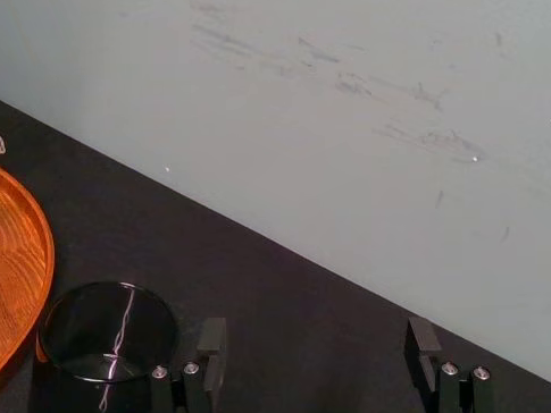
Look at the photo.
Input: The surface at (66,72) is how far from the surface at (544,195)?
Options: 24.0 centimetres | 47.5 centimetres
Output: 47.5 centimetres
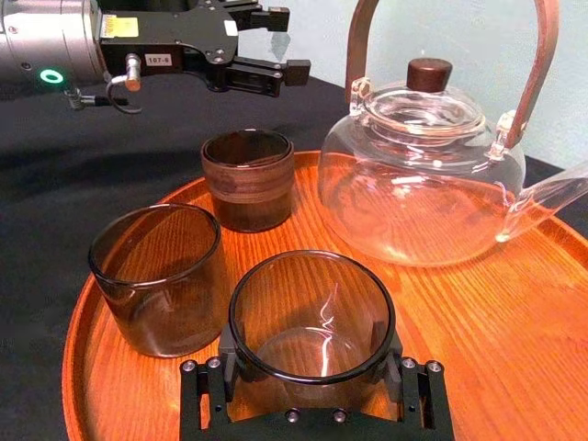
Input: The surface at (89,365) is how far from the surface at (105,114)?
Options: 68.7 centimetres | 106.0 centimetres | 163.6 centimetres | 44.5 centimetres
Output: 44.5 centimetres
